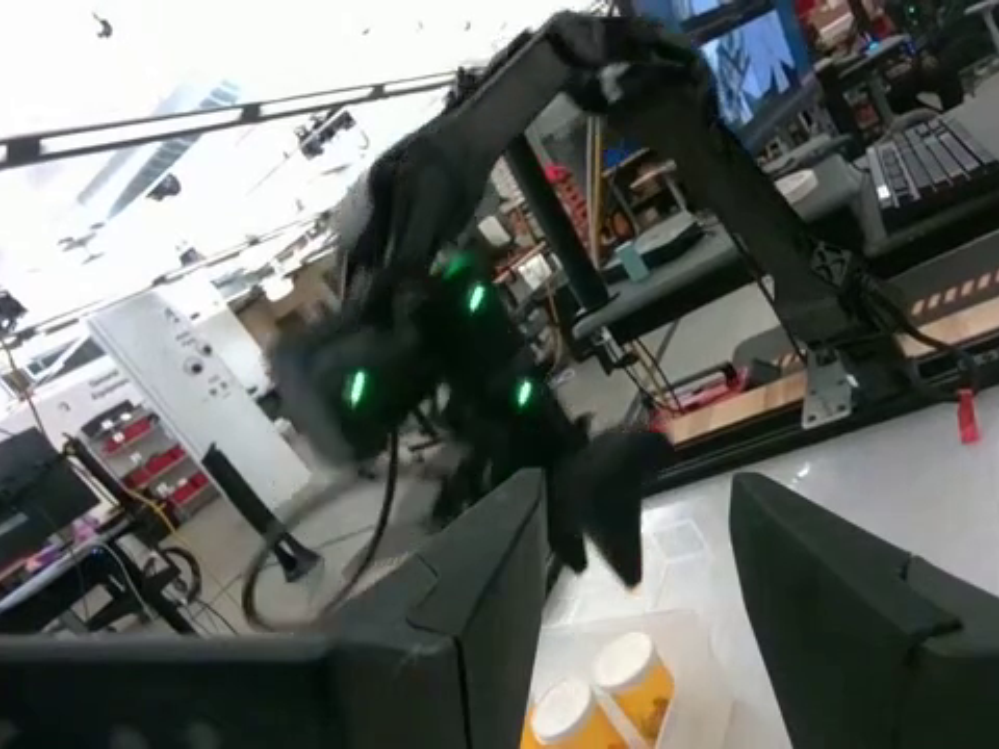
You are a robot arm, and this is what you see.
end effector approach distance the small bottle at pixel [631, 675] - 23.8 centimetres
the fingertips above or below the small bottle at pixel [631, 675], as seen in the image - above
